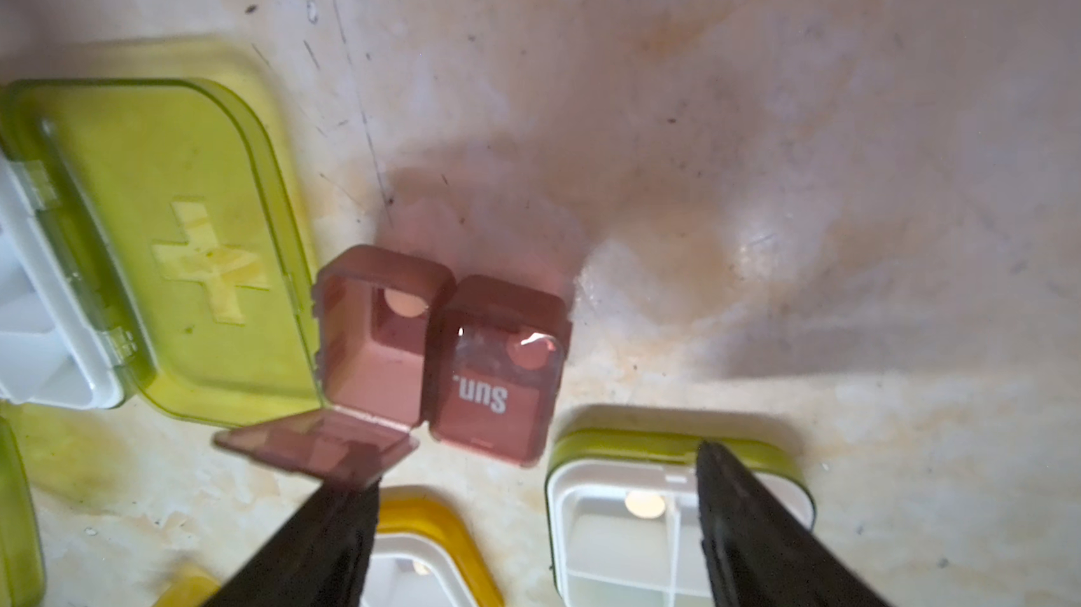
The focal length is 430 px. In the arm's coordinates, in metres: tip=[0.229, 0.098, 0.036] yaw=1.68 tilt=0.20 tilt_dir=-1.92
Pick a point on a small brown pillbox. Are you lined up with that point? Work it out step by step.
Small brown pillbox: at (499, 388)
Spot straight below the gripper: (539, 455)
Error right in the picture ~ -0.009 m
Error up in the picture ~ 0.018 m
Picture right, in the arm's axes = (cos(yaw), sin(yaw)) = (cos(1.68), sin(1.68)) = (-0.109, 0.994)
Picture up, in the arm's axes = (-sin(yaw), cos(yaw)) = (-0.994, -0.109)
Move = error right * picture right + error up * picture up = -0.009 * (-0.109, 0.994) + 0.018 * (-0.994, -0.109) = (-0.017, -0.011) m
Target = tip + move = (0.229, 0.098) + (-0.017, -0.011) = (0.212, 0.087) m
Distance to move = sqrt((-0.017)**2 + (-0.011)**2) = 0.02025 m
Lined up (within 0.02 m)? 0.02025 >= 0.02, so no
